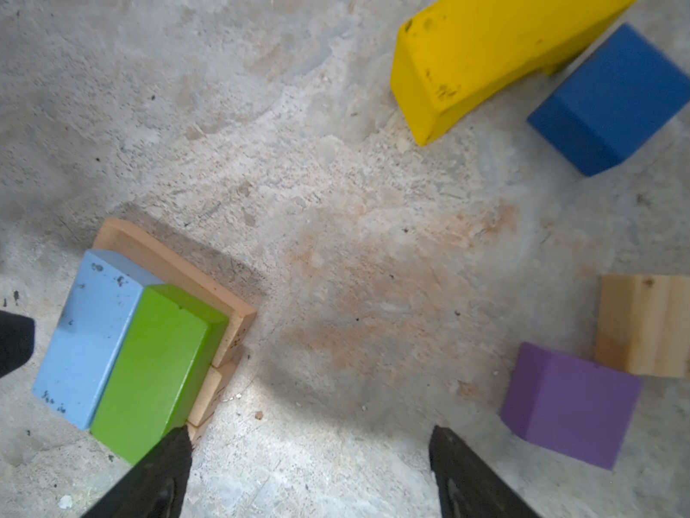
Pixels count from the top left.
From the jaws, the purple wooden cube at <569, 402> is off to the right as seen in the photo.
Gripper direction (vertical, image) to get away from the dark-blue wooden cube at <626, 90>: down.
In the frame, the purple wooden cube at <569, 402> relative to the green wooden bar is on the right.
